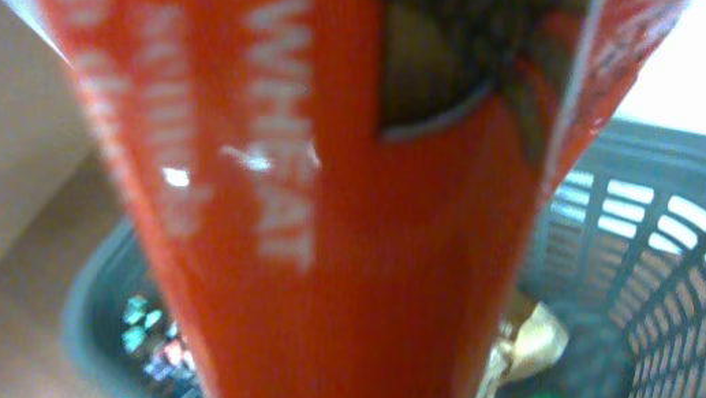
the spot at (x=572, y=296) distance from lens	44.5 cm
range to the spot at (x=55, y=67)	84.8 cm
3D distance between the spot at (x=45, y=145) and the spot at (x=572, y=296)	95.5 cm
